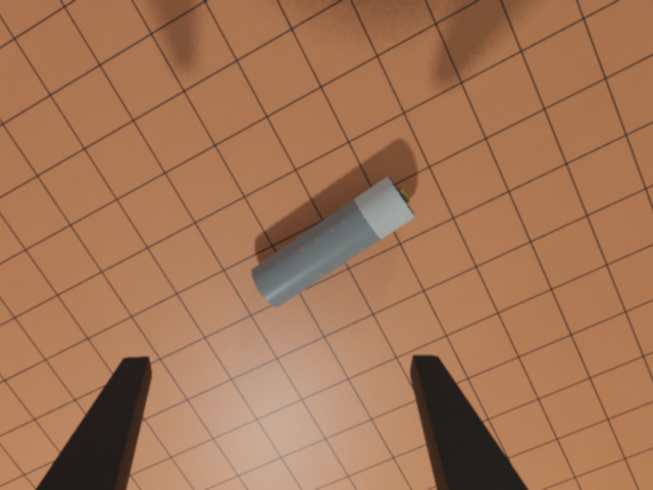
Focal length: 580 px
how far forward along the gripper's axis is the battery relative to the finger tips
4.8 cm

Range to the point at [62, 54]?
16.6 cm

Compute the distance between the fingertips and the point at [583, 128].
11.2 cm

